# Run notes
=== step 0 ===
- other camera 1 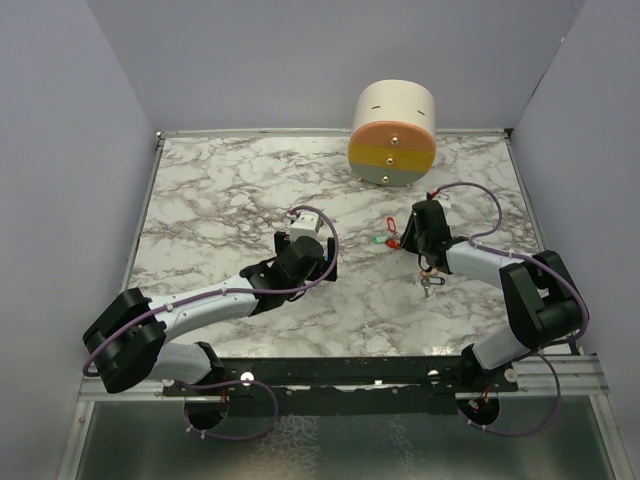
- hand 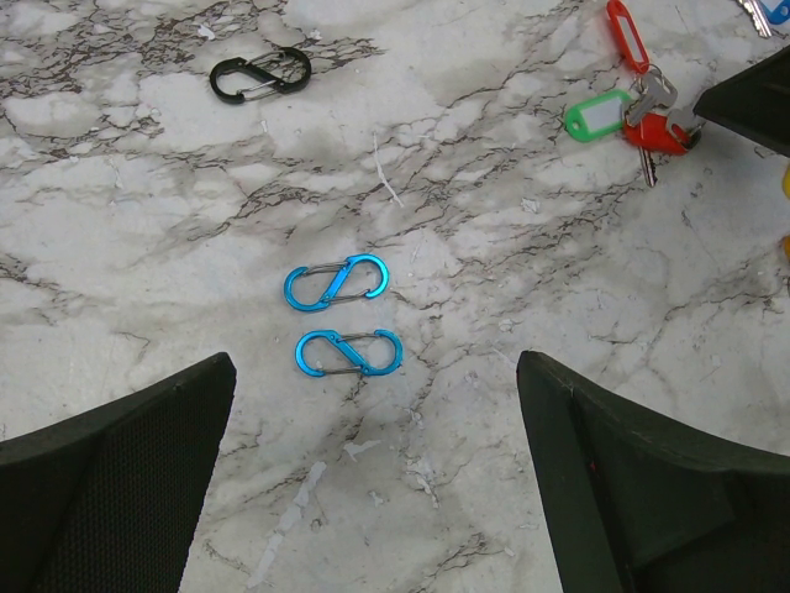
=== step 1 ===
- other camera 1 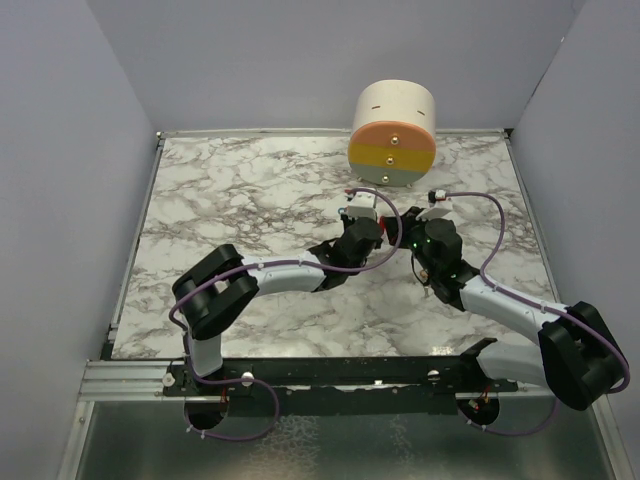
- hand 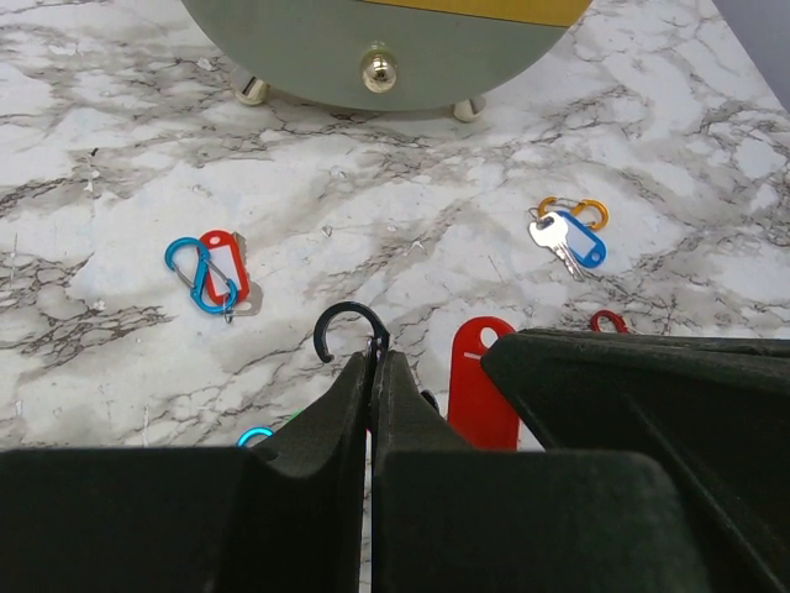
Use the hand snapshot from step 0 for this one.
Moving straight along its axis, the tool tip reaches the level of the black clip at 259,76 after 16.1cm.
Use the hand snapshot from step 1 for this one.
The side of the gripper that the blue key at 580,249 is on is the right.
